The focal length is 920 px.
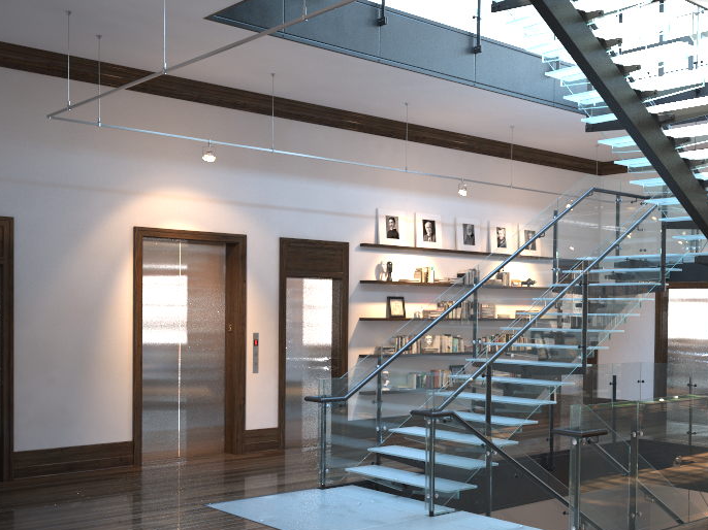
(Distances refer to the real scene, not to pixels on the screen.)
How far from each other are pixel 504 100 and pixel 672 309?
18.7 ft

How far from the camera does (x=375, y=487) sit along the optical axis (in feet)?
31.4

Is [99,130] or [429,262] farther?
[429,262]

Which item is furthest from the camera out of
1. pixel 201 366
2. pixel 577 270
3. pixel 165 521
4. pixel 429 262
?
pixel 429 262

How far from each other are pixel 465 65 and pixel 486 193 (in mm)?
3779

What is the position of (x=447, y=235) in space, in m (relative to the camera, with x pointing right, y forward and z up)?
(1.39, 13.56, 0.43)

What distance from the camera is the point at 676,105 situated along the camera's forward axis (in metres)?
8.49

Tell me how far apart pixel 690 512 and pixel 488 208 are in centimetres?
725

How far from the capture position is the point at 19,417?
954cm

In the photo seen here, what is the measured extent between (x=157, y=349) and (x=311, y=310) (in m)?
2.22

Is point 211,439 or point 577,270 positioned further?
point 211,439

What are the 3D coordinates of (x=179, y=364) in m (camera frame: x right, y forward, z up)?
(-2.09, 11.03, -1.20)

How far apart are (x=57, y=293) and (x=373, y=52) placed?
4.18 metres

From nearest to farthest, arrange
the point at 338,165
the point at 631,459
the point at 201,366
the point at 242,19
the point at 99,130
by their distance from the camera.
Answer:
the point at 631,459 < the point at 242,19 < the point at 99,130 < the point at 201,366 < the point at 338,165

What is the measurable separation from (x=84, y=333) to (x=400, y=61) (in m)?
4.49

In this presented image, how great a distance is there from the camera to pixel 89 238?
33.1 ft

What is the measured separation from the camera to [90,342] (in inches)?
396

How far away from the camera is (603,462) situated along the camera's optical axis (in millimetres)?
6818

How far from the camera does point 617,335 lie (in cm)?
1557

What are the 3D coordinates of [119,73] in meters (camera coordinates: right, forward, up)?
(-2.54, 10.30, 2.07)

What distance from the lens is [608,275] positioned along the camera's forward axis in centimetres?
965

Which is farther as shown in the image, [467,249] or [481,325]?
[467,249]

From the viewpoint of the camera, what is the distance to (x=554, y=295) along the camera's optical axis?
357 inches
